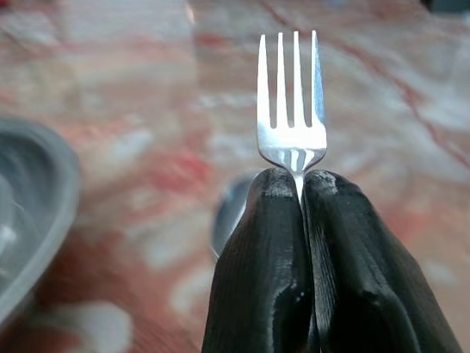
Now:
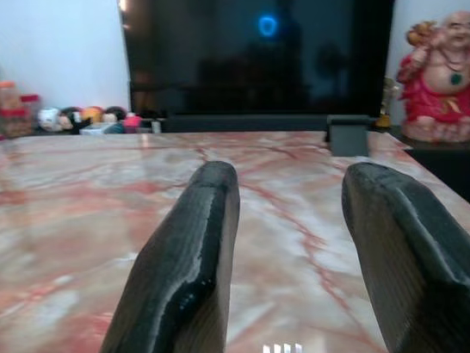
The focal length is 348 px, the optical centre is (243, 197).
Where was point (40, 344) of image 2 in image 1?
[120, 174]
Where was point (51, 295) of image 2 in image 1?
[124, 133]
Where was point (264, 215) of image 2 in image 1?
[353, 71]
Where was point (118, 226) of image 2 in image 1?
[186, 74]
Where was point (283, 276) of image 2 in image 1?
[384, 129]
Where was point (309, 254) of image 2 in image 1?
[413, 109]
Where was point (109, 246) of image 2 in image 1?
[179, 92]
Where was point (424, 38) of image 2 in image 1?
out of view
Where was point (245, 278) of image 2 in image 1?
[336, 124]
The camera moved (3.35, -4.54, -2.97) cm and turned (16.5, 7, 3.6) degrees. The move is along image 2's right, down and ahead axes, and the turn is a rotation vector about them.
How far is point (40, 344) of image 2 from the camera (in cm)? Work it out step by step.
Same point in image 1: (120, 174)
Lens distortion: small
With the camera's turn undone = (120, 174) rotated by (-16.5, -7, -3.6) degrees = (67, 287)
Disparity in y = 287 − 344 = -57 px
Pixels from centre = 287 − 197 = 90 px
Depth = (focal length × move down − pixels from centre × move ahead) ÷ disparity = (348 × (-4.54) − 90 × (-2.97)) ÷ (-57) = (-1579.92 − (-267.3)) ÷ (-57) = -1312.62 ÷ (-57) = 23.0 cm
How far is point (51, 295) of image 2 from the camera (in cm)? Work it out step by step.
Same point in image 1: (124, 133)
Lens distortion: small
With the camera's turn undone = (124, 133) rotated by (-16.5, -7, -3.6) degrees = (74, 243)
Disparity in y = 243 − 295 = -52 px
Pixels from centre = 243 − 197 = 46 px
Depth = (focal length × move down − pixels from centre × move ahead) ÷ disparity = (348 × (-4.54) − 46 × (-2.97)) ÷ (-52) = (-1579.92 − (-136.62)) ÷ (-52) = -1443.3 ÷ (-52) = 27.8 cm
